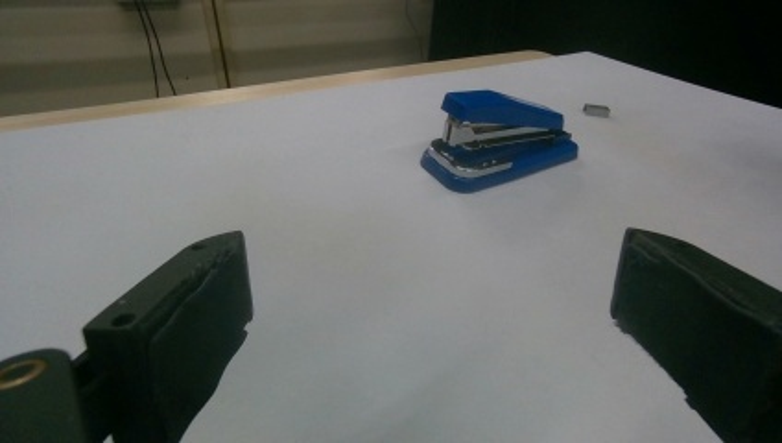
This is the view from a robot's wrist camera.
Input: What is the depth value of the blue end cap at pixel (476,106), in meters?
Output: Approx. 0.268 meters.
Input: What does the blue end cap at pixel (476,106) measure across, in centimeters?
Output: Approx. 2.1 centimeters.
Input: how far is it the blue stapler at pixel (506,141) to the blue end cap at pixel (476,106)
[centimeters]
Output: Approx. 4.7 centimeters.
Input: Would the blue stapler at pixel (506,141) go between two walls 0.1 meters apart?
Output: Yep.
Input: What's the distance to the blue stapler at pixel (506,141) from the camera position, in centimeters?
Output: Approx. 30.1 centimeters.
